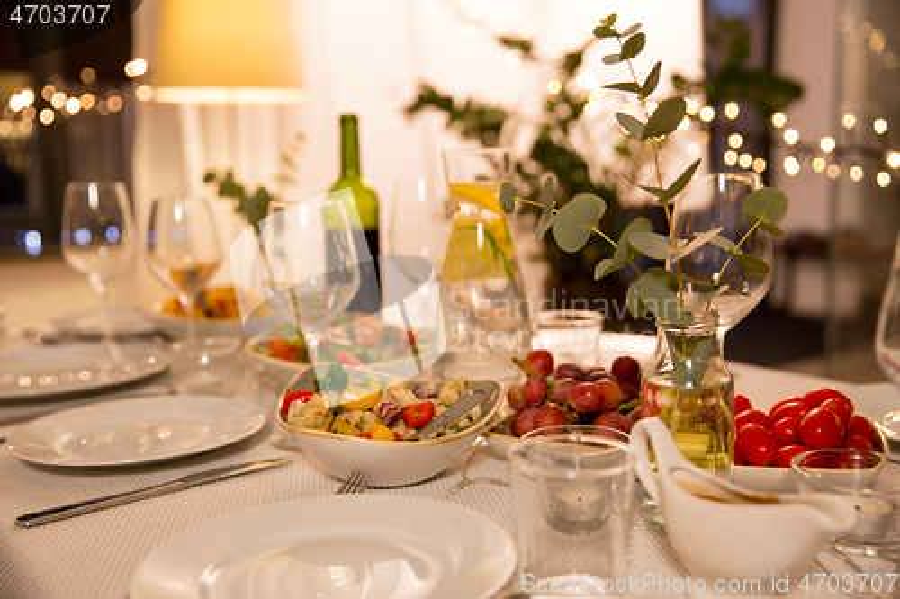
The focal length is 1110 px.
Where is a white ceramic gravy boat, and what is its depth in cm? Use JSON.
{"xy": [733, 520], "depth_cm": 70.9}
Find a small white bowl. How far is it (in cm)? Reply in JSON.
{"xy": [386, 452], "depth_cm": 90.5}
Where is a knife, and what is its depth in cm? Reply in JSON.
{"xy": [143, 493], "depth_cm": 93.8}
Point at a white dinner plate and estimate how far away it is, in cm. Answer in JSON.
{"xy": [333, 551], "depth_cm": 81.9}
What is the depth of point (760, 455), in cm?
89.7
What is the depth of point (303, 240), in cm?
108.2
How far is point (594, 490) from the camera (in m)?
0.740
